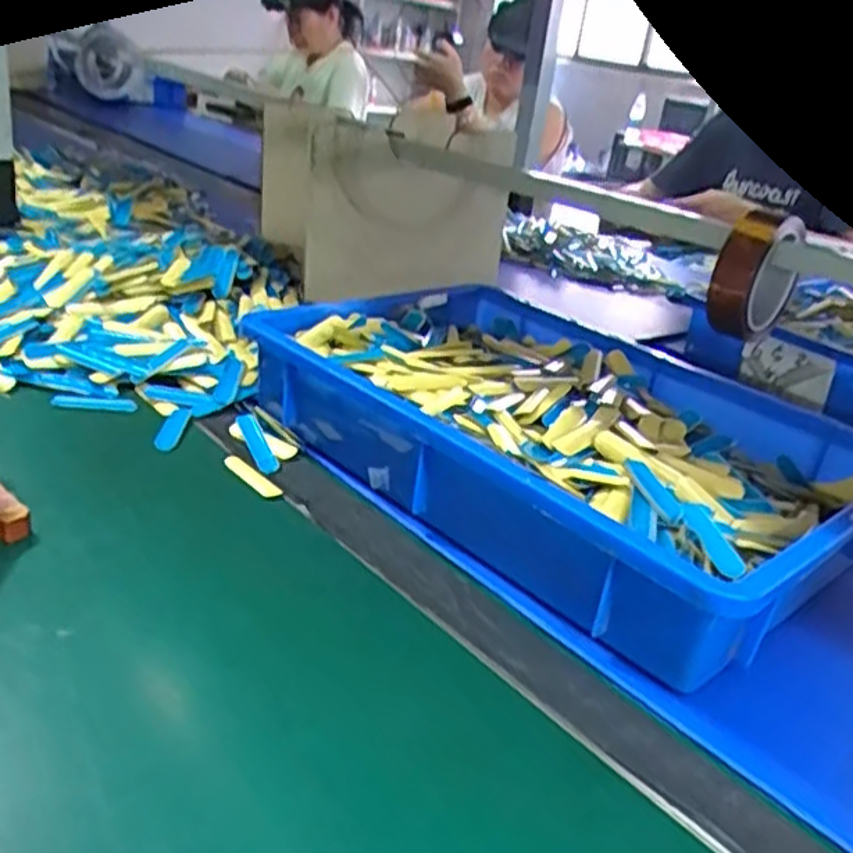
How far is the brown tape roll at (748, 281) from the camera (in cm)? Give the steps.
Endpoints: (775, 215), (734, 338)
Actual size ≈ 10.3 cm
Size in the image = √((775 − 734)² + (338 − 215)²) = 130 px
Focal length ≈ 840 px
Depth = focal length × actual size ÷ size in the image = 840 × 10.3 ÷ 130 = 66.6 cm
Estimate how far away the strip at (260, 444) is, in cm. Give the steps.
Endpoints: (241, 414), (272, 474)
Actual size ≈ 5.1 cm
Size in the image = √((272 − 241)² + (474 − 414)²) = 68 px
Depth = focal length × actual size ÷ size in the image = 840 × 5.1 ÷ 68 = 63.0 cm
